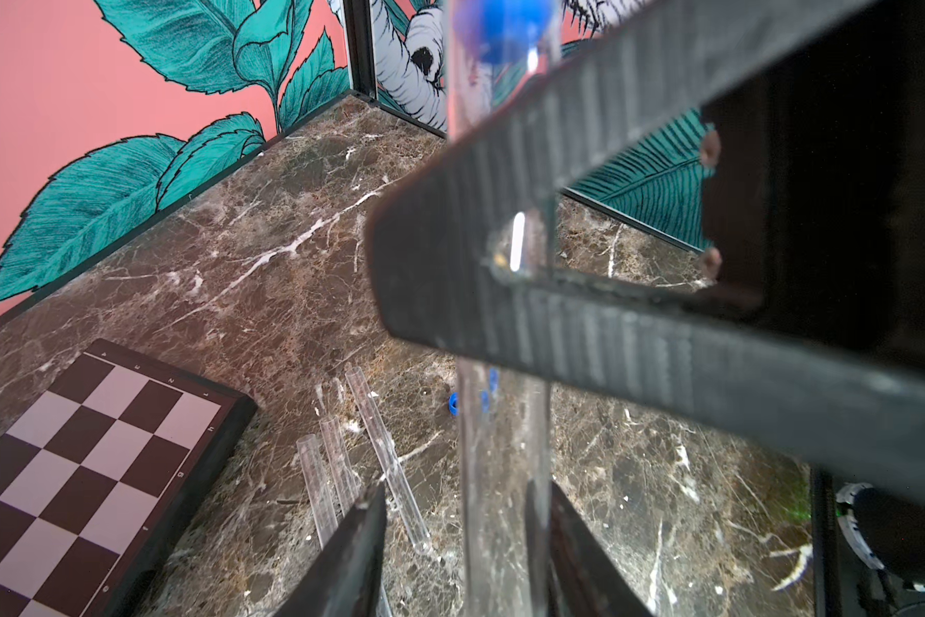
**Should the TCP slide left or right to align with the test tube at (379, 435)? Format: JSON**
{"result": "left"}

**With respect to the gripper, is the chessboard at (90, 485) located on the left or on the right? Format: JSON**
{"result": "left"}

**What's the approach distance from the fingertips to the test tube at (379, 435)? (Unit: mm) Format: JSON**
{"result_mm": 157}

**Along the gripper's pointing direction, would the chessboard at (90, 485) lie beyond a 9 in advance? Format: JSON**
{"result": false}

